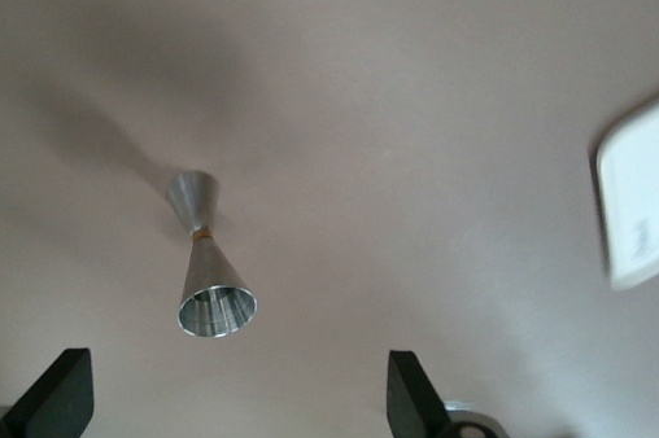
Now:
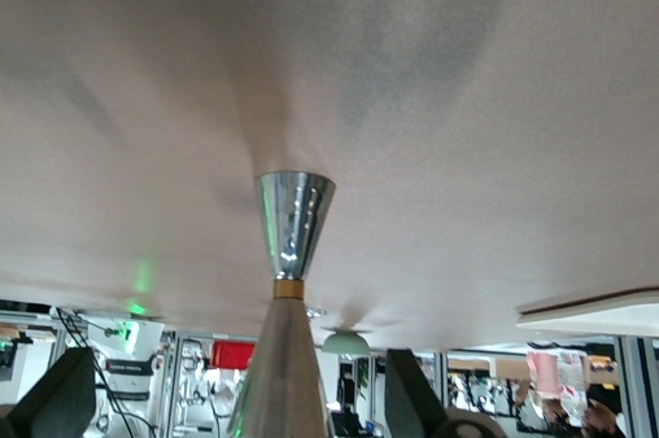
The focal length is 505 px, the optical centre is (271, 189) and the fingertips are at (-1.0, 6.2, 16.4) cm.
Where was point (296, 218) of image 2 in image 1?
[198, 191]
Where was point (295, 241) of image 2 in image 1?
[200, 207]
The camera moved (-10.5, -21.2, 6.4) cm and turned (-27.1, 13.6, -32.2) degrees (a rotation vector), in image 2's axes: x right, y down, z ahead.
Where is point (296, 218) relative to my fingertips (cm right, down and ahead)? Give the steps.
Match in image 1: (198, 191)
Lens distortion: small
With the camera's turn undone = (198, 191) rotated by (27.1, -13.6, 32.2) degrees = (142, -152)
Parallax in y = -152 − 218 = -370 px
Pixels from centre = -152 − 189 = -341 px
Depth = (focal length × move down − pixels from centre × move ahead) / parallax = (505 × (-21.2) − (-341) × 6.4) / (-370) = (-10706 − (-2182.4)) / (-370) = -8523.6 / (-370) = 23.0 cm
Right of the camera = (x − centre x) × depth / focal length = (296 − 271) × 23.0 / 505 = 1.1 cm
Down from the camera = (y − centre y) × depth / focal length = (218 − 189) × 23.0 / 505 = 1.3 cm
From the fingertips = (right, down, depth) − fingertips = (1.1, 1.3, 23.0) − (-1.0, 6.2, 16.4) = (2.1, -4.9, 6.6) cm
Would the fingertips close on that exact spot? no
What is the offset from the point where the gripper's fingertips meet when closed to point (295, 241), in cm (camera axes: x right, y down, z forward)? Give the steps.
Match in image 1: (200, 207)
Lens distortion: small
With the camera's turn undone = (200, 207) rotated by (27.1, -13.6, 32.2) degrees = (135, -132)
Parallax in y = -132 − 241 = -373 px
Pixels from centre = -132 − 189 = -321 px
Depth = (focal length × move down − pixels from centre × move ahead) / parallax = (505 × (-21.2) − (-321) × 6.4) / (-373) = (-10706 − (-2054.4)) / (-373) = -8651.6 / (-373) = 23.2 cm
Right of the camera = (x − centre x) × depth / focal length = (295 − 271) × 23.2 / 505 = 1.1 cm
Down from the camera = (y − centre y) × depth / focal length = (241 − 189) × 23.2 / 505 = 2.4 cm
From the fingertips = (right, down, depth) − fingertips = (1.1, 2.4, 23.2) − (-1.0, 6.2, 16.4) = (2.1, -3.8, 6.8) cm
Would the fingertips close on that exact spot? no
